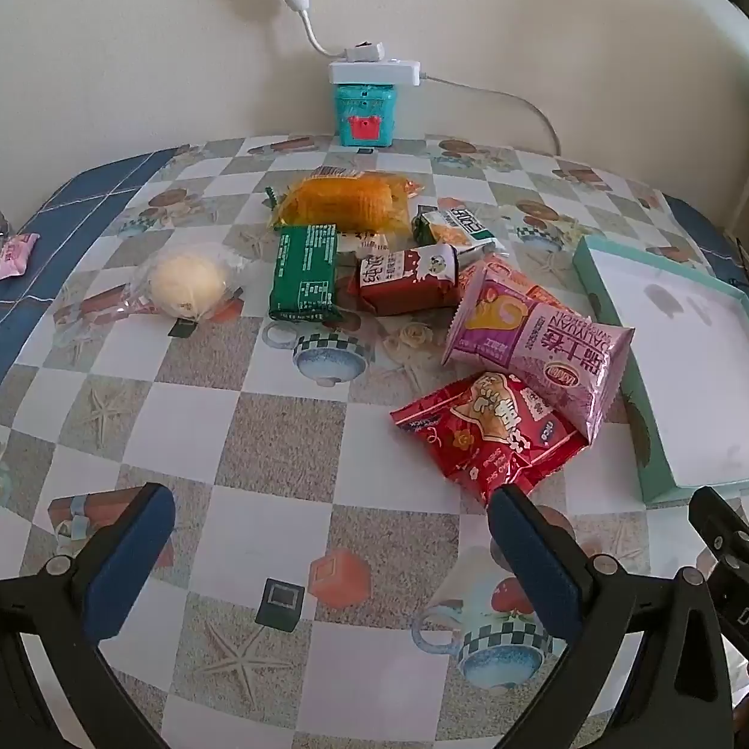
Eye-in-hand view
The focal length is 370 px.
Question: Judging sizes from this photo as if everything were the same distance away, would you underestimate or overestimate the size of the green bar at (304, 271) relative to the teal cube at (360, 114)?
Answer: overestimate

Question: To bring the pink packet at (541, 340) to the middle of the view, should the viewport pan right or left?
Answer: right

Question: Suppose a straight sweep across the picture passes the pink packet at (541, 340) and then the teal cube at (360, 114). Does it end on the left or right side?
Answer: left

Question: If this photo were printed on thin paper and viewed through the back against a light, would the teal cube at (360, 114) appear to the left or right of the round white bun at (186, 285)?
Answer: left

